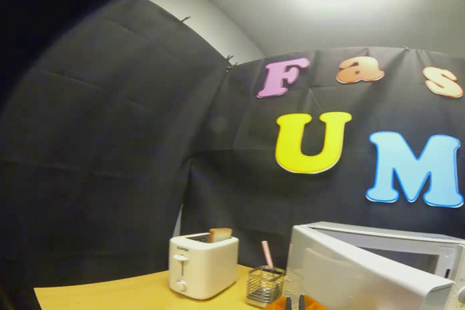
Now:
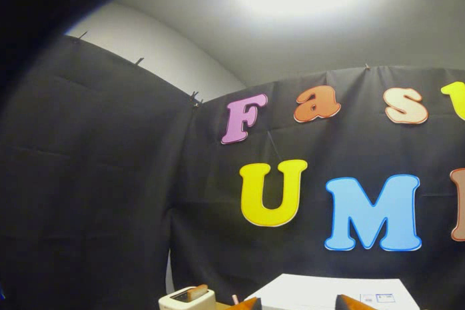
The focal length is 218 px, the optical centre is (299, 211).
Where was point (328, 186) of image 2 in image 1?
[372, 138]
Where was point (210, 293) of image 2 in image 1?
[233, 239]
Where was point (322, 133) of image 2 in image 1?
[365, 94]
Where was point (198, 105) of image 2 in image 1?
[232, 67]
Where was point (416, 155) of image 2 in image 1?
[454, 121]
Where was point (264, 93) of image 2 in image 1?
[305, 58]
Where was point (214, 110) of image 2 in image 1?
[251, 70]
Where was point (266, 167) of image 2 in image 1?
[306, 117]
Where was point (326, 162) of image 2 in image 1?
[369, 118]
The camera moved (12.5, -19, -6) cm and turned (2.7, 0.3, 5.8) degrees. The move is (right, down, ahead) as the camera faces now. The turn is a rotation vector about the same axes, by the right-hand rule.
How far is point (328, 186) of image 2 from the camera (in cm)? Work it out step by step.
Same point in image 1: (372, 138)
Lens distortion: too large to triangulate
Estimated depth ≈ 80.2 cm
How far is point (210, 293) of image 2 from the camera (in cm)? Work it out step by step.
Same point in image 1: (233, 239)
Lens distortion: too large to triangulate
Estimated depth ≈ 68.5 cm
